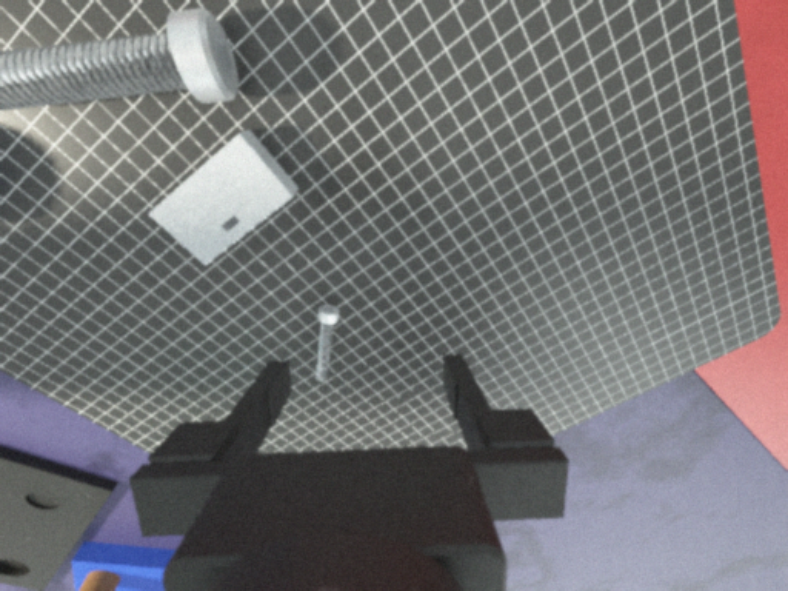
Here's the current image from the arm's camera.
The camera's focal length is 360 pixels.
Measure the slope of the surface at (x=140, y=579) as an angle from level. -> roughly 0 deg
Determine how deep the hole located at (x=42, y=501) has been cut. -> roughly 0.003 m
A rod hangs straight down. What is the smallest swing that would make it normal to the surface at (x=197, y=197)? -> roughly 0 deg
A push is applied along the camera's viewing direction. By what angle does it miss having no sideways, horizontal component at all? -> roughly 31 deg
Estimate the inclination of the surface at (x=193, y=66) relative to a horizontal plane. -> roughly 13 deg
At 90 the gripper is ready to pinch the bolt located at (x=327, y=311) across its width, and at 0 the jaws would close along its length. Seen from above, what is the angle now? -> roughly 78 deg
